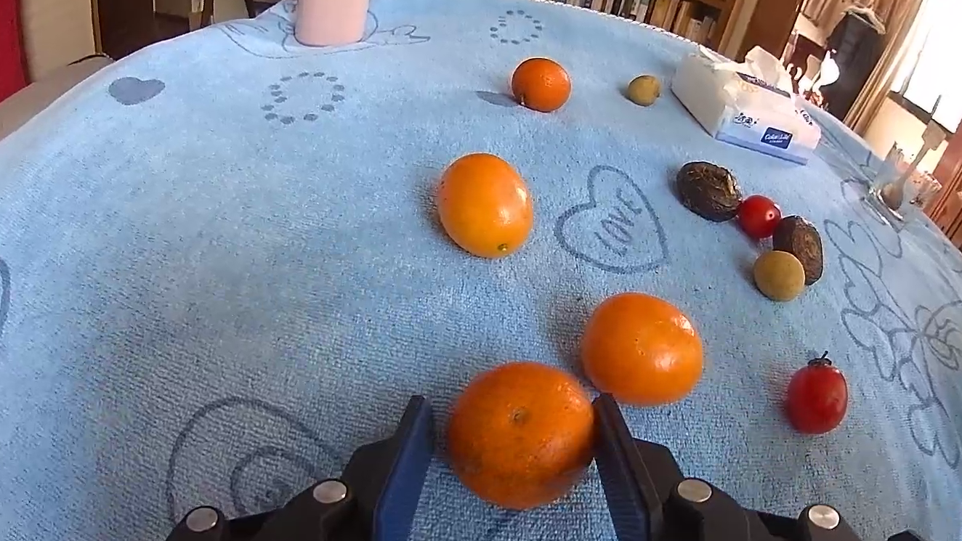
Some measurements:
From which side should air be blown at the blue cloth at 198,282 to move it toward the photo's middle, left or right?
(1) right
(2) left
2
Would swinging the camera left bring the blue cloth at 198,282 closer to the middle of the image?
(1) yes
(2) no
1
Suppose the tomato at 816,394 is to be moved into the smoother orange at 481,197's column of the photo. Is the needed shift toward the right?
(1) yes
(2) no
2
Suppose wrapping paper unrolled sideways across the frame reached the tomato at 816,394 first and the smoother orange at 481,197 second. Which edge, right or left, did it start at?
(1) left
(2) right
2
